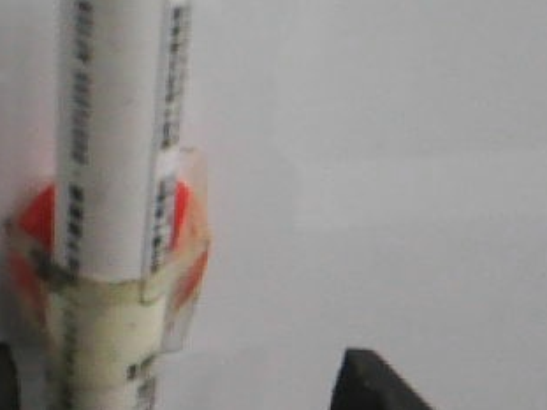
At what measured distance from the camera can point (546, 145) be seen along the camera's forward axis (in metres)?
0.158

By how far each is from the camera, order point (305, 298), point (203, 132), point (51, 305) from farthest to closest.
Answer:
point (305, 298)
point (203, 132)
point (51, 305)

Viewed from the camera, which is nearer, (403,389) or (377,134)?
(403,389)

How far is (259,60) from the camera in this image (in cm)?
12.6

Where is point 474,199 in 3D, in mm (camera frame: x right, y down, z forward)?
(35, -1, 157)

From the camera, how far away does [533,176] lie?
160 millimetres

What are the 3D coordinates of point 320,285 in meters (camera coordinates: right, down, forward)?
(0.008, 0.014, 0.150)

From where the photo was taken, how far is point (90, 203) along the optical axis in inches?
3.79

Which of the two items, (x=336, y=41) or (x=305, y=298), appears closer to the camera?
(x=336, y=41)

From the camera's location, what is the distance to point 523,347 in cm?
18.2

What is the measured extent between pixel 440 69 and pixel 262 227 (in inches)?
1.48

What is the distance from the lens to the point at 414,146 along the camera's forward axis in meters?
0.145

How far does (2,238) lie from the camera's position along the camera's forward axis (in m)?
0.122

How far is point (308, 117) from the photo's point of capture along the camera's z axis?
0.134 m

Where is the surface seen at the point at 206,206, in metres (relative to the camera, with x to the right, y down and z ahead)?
(-0.010, 0.000, 0.133)

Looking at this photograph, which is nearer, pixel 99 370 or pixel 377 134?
pixel 99 370

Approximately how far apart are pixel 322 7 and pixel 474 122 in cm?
3.7

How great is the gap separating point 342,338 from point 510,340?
4.0 centimetres

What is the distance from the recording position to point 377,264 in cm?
15.4

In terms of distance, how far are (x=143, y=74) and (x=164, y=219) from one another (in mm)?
19

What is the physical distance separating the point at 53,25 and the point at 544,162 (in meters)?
0.092

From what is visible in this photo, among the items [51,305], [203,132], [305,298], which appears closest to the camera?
[51,305]
